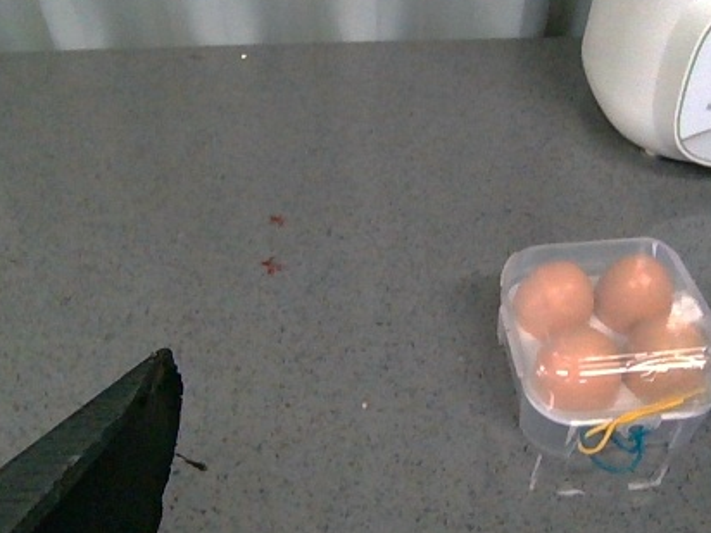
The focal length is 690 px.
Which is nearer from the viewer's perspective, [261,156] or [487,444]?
[487,444]

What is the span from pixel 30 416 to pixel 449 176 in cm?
32.3

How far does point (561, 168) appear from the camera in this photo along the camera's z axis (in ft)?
1.74

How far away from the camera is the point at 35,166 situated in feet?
1.82

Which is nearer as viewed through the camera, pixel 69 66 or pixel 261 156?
pixel 261 156

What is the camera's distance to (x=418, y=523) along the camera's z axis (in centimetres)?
32.1

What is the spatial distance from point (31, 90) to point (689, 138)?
1.890ft

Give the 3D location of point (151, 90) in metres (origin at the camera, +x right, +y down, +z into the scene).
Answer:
(-0.190, -0.165, 0.647)

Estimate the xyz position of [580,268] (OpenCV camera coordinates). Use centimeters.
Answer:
(12.1, 0.1, 36.3)

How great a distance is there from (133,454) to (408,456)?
0.28 m

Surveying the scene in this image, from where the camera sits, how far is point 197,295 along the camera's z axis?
439 millimetres

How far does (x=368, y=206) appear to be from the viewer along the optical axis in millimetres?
503

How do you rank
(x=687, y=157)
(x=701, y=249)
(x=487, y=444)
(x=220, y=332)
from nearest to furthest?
(x=487, y=444)
(x=220, y=332)
(x=701, y=249)
(x=687, y=157)

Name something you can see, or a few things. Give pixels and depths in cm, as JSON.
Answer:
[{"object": "closed box", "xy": [611, 349], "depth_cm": 32.0}]

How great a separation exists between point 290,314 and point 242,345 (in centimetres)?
3.6

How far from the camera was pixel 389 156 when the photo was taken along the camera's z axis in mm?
552

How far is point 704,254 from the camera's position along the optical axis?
45.3 centimetres

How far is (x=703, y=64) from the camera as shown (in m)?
0.44
